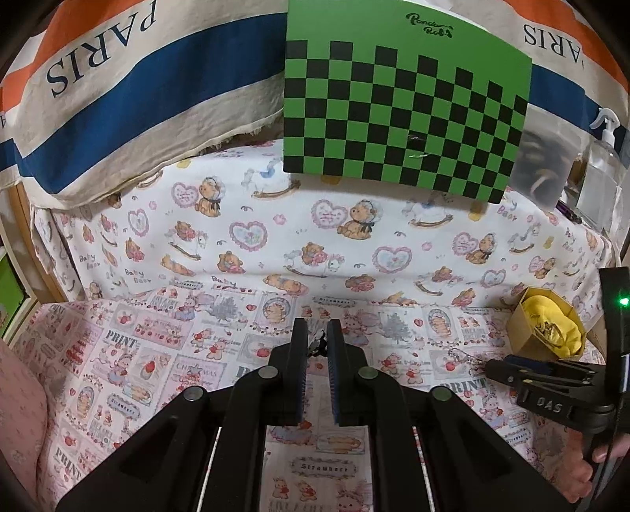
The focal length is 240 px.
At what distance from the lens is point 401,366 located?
0.191 metres

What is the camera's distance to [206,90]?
0.477 feet

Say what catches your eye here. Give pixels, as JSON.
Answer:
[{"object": "clear container", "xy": [547, 166]}, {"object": "spray bottle", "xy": [604, 158]}]

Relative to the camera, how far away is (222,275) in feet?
0.813

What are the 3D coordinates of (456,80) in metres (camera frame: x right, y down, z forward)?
(0.089, -0.113, 0.098)

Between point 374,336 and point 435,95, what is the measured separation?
0.673 ft

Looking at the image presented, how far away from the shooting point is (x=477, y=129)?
0.116m

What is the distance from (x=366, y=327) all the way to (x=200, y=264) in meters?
0.184

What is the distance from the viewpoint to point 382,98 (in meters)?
0.116

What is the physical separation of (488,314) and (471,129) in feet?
0.730

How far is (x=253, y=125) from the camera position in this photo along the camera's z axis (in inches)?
7.60

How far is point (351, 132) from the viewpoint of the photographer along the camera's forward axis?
0.133 m

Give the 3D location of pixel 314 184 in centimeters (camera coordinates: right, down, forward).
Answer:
(0.0, -6.1, 17.9)

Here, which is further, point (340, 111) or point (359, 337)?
point (359, 337)

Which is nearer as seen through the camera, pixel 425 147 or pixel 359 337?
pixel 425 147

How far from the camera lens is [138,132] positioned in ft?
0.463

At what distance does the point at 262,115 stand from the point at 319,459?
0.284 metres

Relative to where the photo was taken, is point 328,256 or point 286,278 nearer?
point 328,256
